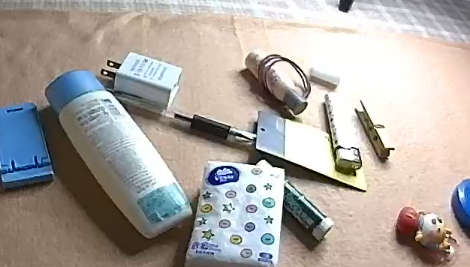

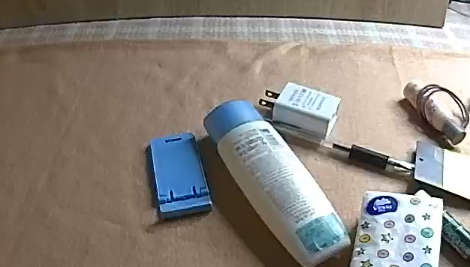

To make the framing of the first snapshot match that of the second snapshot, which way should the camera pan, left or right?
left
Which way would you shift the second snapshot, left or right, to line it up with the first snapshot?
left
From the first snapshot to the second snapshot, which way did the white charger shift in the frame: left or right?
right
